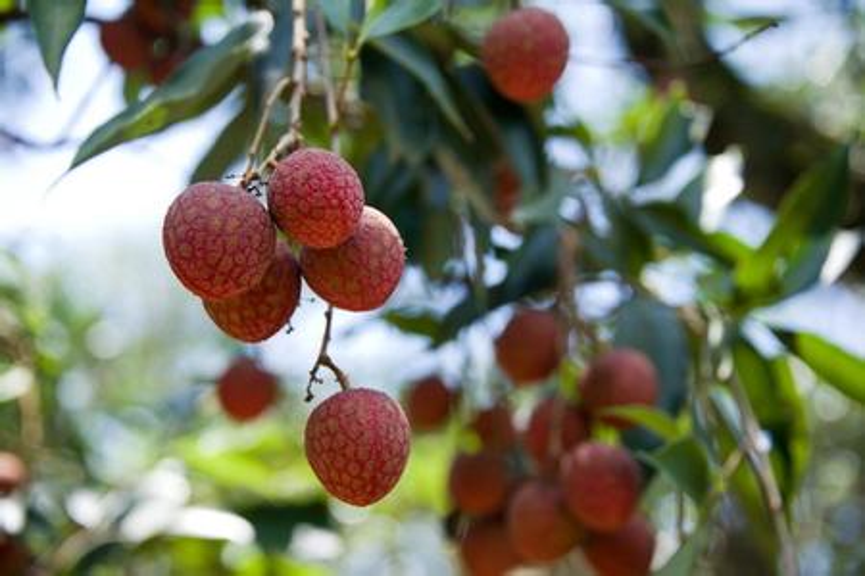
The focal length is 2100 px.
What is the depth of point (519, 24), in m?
0.740
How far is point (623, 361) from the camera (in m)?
0.803
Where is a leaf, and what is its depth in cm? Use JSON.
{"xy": [181, 91], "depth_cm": 68.4}
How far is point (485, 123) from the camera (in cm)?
83.3
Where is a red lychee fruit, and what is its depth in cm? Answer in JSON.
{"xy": [218, 240], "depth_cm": 55.4}
